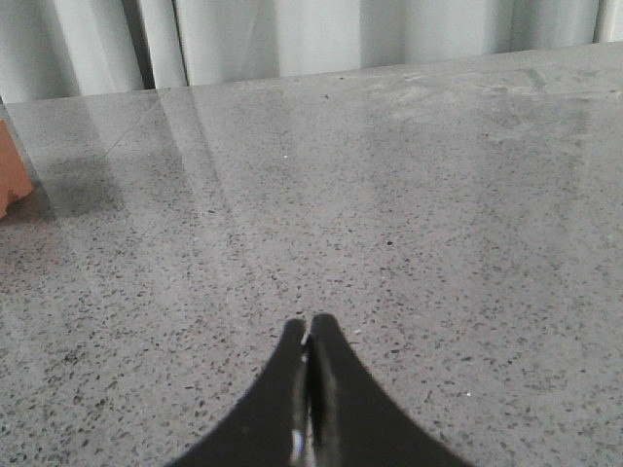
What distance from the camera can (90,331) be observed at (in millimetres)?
233

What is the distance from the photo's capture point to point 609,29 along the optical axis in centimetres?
61.0

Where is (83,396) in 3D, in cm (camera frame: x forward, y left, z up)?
(19.9, 9.2, -7.2)

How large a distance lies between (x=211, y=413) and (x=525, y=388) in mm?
119

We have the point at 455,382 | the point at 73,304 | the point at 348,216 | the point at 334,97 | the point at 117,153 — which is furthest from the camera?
the point at 334,97

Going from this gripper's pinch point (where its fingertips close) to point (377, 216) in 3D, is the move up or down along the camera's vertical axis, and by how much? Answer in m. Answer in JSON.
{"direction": "up", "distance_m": 0.036}

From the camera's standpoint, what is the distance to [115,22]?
60.5 cm

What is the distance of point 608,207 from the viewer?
280 mm

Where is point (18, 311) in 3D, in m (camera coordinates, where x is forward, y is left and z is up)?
(0.253, 0.151, -0.047)

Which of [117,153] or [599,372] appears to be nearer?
[599,372]

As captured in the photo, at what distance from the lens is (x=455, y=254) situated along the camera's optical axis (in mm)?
257

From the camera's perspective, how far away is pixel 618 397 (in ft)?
0.57

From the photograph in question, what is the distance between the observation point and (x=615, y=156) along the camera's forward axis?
33.6 centimetres

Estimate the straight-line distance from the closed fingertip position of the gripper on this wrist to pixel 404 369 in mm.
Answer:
90

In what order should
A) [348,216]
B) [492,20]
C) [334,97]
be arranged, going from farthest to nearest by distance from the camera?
[492,20] > [334,97] > [348,216]

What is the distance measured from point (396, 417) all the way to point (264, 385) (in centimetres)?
2.3

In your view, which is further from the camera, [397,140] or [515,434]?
[397,140]

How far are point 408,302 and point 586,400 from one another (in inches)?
3.15

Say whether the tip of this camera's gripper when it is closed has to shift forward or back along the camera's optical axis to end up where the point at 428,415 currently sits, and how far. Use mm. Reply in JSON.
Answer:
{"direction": "forward", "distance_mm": 59}

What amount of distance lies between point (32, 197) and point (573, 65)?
1.833ft

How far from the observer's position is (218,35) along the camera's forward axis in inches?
24.09

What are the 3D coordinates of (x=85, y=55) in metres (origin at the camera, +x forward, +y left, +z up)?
(0.629, 0.290, 0.217)

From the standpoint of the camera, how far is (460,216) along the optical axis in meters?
0.29

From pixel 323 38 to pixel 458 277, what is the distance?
1.535 ft

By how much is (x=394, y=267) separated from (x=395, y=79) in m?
0.38

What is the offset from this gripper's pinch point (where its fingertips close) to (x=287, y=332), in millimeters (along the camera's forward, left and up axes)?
(-12, 7, 8)

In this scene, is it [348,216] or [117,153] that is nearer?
[348,216]
